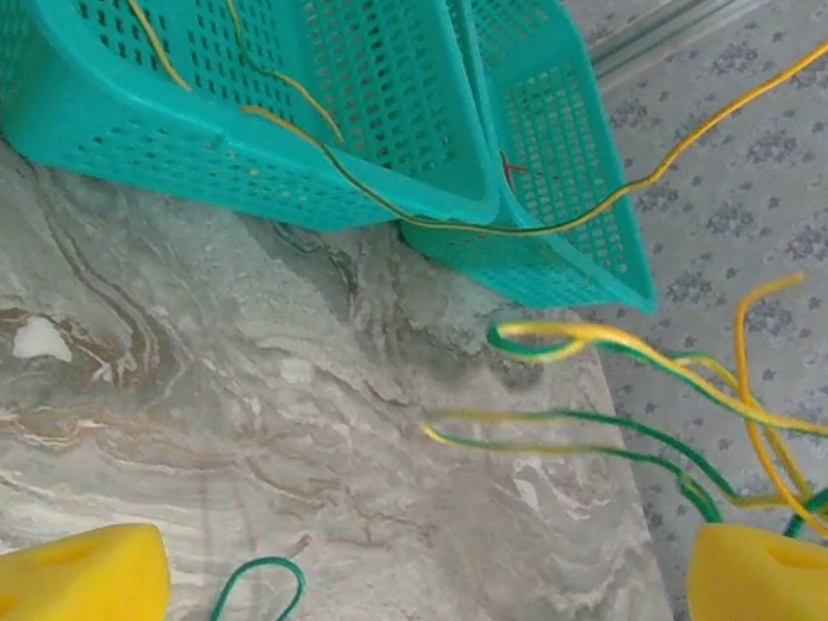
The teal basket near [346, 14] - right of the hand or not?
(A) No
(B) Yes
=> (A) No
Please report the distance between the lens and the teal basket near [346, 14].
(A) 44 centimeters
(B) 169 centimeters
(C) 328 centimeters
(D) 86 centimeters
=> (A) 44 centimeters
wrist view, how much up or down to line the jaws with the teal basket near [346, 14]?
(A) up 6 centimeters
(B) down 6 centimeters
=> (A) up 6 centimeters
